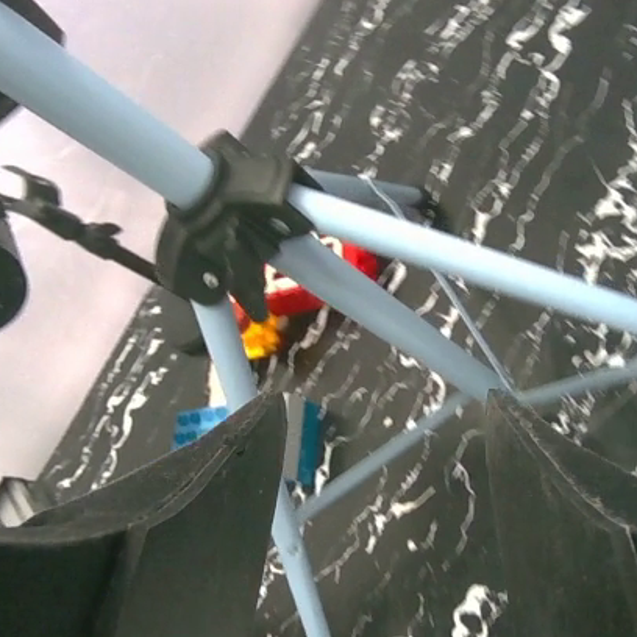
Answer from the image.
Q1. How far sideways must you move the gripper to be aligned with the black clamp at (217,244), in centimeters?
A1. 5.4 centimeters to the left

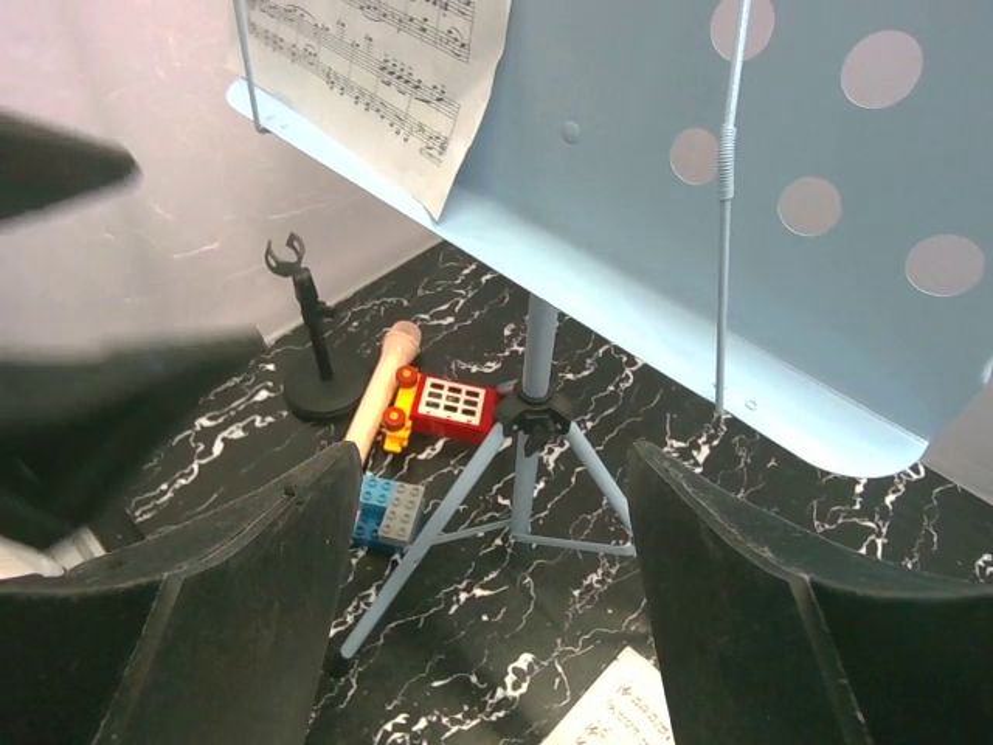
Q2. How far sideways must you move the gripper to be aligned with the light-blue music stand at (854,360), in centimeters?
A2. 12.8 centimeters to the right

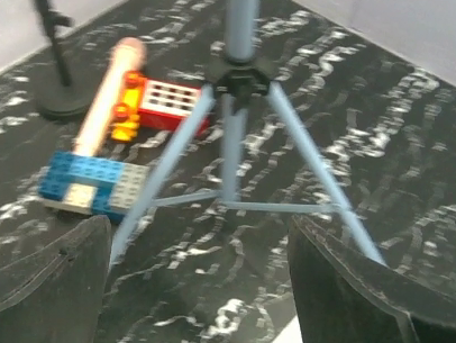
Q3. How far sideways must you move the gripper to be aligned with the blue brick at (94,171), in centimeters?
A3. 13.6 centimeters to the left

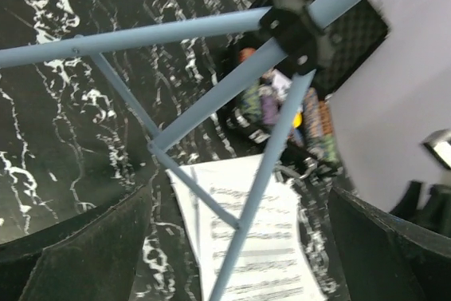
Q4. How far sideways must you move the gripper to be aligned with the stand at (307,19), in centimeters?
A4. 4.5 centimeters to the right

